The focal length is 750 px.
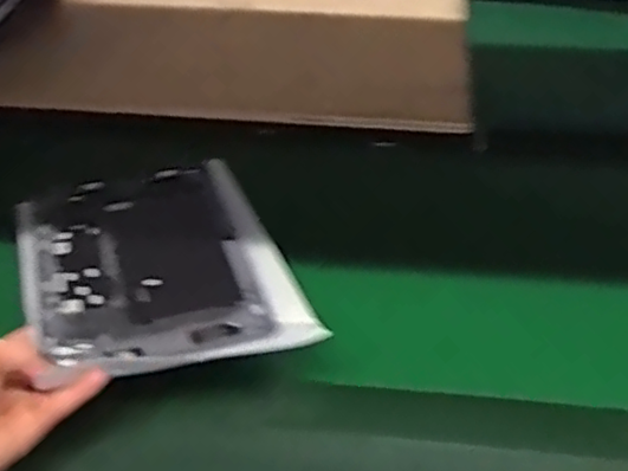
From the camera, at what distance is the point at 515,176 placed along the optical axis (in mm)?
760

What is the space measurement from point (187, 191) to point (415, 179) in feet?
0.769

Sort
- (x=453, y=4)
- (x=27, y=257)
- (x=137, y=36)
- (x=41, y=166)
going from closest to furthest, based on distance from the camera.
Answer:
(x=27, y=257) < (x=41, y=166) < (x=137, y=36) < (x=453, y=4)

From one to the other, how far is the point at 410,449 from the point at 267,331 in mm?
131

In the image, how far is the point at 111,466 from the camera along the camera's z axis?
53.1 centimetres

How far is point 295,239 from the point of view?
770 mm

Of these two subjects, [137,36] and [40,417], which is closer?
[40,417]

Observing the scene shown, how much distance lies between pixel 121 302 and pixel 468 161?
1.258 feet

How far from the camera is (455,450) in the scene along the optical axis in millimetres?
528

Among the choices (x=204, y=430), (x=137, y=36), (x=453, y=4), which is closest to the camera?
(x=204, y=430)

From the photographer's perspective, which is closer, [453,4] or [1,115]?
[1,115]

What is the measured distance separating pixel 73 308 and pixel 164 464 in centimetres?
13.5

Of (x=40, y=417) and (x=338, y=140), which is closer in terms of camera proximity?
(x=40, y=417)

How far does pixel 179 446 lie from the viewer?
543 millimetres

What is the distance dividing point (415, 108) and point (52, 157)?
0.382 m

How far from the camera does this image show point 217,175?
71.9cm

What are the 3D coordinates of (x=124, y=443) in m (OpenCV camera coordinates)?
(-0.138, 0.151, 0.540)

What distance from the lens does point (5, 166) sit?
71.3cm

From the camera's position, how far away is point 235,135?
752mm

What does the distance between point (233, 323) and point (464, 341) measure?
17.9 cm

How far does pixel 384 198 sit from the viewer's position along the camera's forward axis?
76.8 centimetres

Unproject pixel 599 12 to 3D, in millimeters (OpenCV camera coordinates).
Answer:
(367, -287, 976)

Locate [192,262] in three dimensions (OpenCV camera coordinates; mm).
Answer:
(-98, 21, 600)
